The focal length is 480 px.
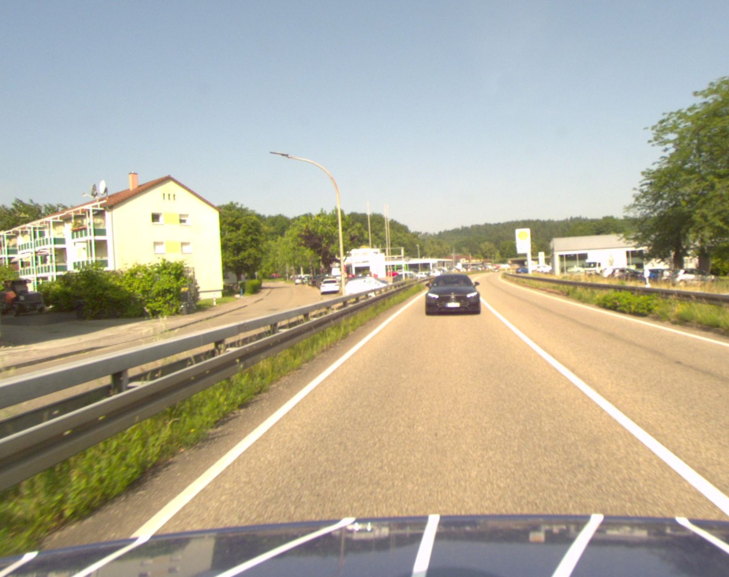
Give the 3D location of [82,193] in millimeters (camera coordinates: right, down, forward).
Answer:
(-27719, -9692, 53685)

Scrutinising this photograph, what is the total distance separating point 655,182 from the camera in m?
44.7

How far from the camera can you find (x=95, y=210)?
45663 mm

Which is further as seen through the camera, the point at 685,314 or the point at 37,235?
the point at 37,235

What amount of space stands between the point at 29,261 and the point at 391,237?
40.2 m

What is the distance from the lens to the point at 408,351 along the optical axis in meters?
10.0

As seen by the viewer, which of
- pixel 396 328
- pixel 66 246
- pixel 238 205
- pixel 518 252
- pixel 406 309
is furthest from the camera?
pixel 238 205

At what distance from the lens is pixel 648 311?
43.3 ft

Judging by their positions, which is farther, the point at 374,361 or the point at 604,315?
the point at 604,315

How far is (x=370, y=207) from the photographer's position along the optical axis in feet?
146

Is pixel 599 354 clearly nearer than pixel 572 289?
Yes

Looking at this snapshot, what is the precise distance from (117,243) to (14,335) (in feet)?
68.6

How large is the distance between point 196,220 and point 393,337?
40205 mm

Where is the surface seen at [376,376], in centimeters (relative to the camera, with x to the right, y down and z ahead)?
(29, 142, 787)

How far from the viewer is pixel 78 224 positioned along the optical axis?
44.7 m

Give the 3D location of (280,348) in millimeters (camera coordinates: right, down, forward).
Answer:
(-1200, 925, 7779)

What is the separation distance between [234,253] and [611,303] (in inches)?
2463

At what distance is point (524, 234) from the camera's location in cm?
6627

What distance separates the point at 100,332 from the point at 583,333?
772 inches

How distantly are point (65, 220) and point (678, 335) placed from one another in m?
54.7

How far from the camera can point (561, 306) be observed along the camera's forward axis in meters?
19.5

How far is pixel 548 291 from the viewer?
1176 inches

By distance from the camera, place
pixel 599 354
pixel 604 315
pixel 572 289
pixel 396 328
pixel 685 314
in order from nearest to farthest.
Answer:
pixel 599 354 < pixel 685 314 < pixel 396 328 < pixel 604 315 < pixel 572 289
